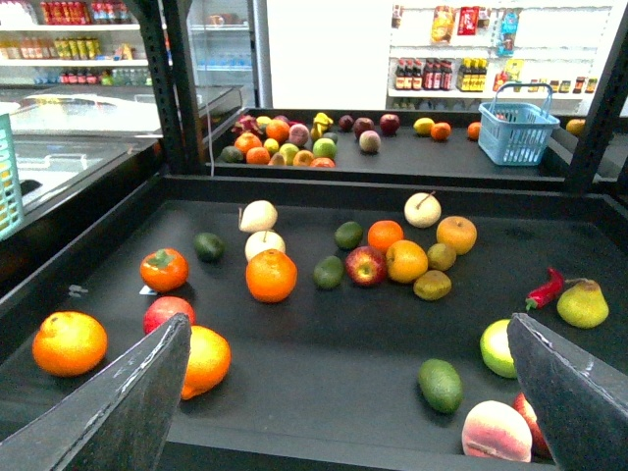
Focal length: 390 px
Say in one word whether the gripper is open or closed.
Open
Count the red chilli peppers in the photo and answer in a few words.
One red chilli
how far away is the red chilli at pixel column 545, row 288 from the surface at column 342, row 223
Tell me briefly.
Estimated: 0.464 meters.
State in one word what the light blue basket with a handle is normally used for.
Carrying
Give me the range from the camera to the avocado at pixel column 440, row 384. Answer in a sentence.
I'd estimate 0.520 meters.
